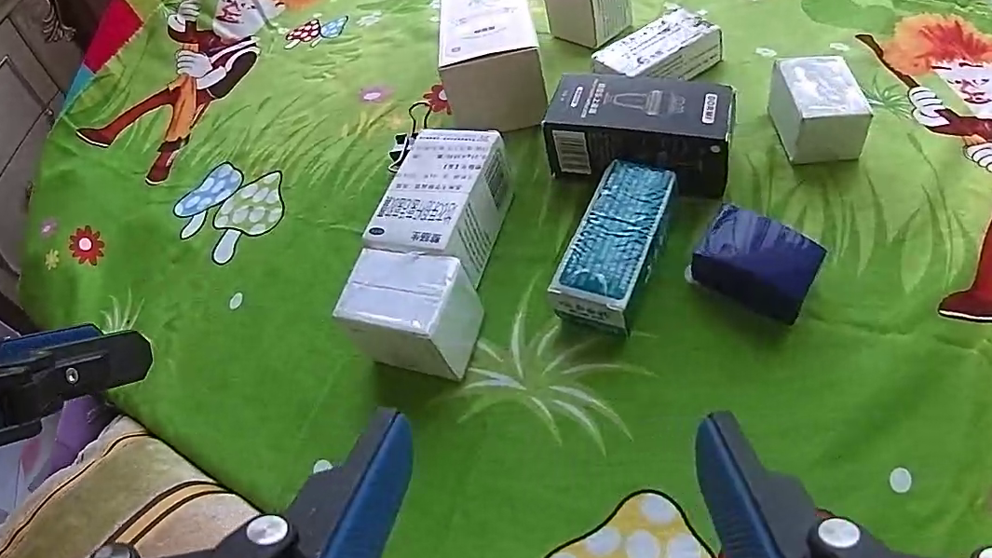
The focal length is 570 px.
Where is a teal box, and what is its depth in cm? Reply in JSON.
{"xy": [614, 250], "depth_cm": 22.0}
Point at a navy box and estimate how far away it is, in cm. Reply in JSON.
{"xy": [755, 263], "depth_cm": 21.2}
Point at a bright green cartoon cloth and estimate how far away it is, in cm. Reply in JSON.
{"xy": [827, 398], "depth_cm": 20.0}
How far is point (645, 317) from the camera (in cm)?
23.3
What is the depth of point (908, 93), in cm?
28.6
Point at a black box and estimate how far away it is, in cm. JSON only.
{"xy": [641, 128], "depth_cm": 23.8}
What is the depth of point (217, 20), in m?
0.419
